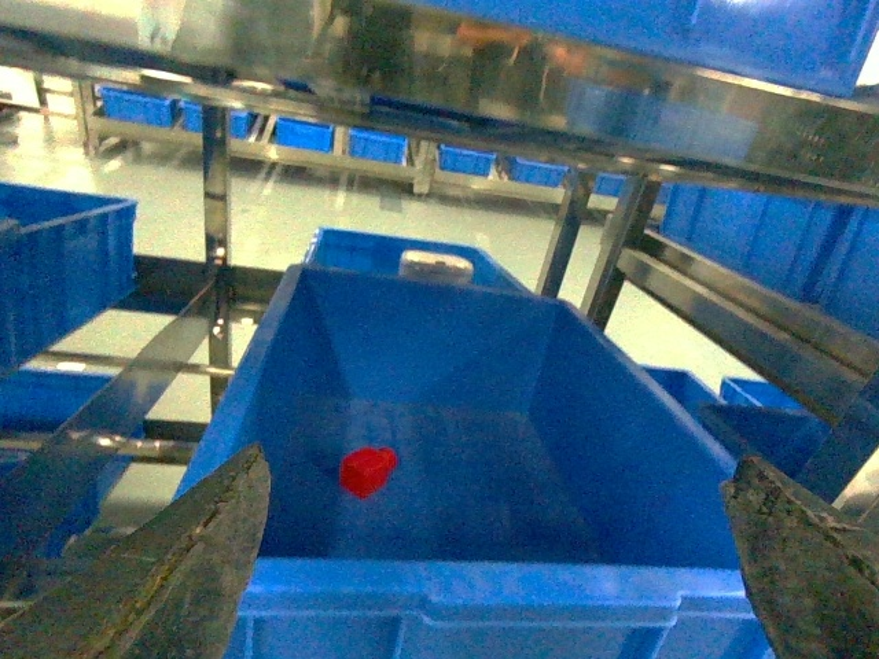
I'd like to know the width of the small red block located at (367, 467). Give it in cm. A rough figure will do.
6 centimeters
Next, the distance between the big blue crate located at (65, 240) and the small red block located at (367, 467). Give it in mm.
563 millimeters
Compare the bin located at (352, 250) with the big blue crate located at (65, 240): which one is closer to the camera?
The big blue crate
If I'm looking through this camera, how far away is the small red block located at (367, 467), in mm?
535 millimeters
